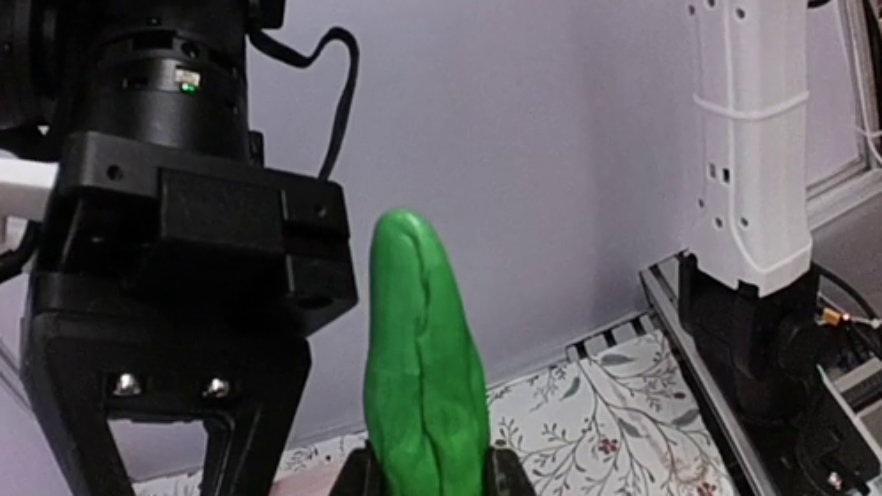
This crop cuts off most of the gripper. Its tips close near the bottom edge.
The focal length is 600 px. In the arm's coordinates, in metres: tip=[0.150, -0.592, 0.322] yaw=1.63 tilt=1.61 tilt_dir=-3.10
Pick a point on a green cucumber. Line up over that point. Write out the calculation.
Green cucumber: pixel (425, 397)
Going straight down, the gripper lands at: (432, 472)
Offset right in the picture ~ 0.008 m
Offset up in the picture ~ -0.003 m
Picture right, in the arm's axes = (cos(yaw), sin(yaw)) = (cos(1.63), sin(1.63)) = (-0.059, 0.998)
Picture up, in the arm's axes = (-sin(yaw), cos(yaw)) = (-0.998, -0.059)
Move = offset right * picture right + offset up * picture up = 0.008 * (-0.059, 0.998) + (-0.003) * (-0.998, -0.059) = (0.003, 0.008) m
New position = tip + move = (0.150, -0.592) + (0.003, 0.008) = (0.153, -0.584) m
Distance to move = sqrt(0.003**2 + 0.008**2) = 0.009 m
Already lined up (within 0.02 m)? 0.009 < 0.02, so yes
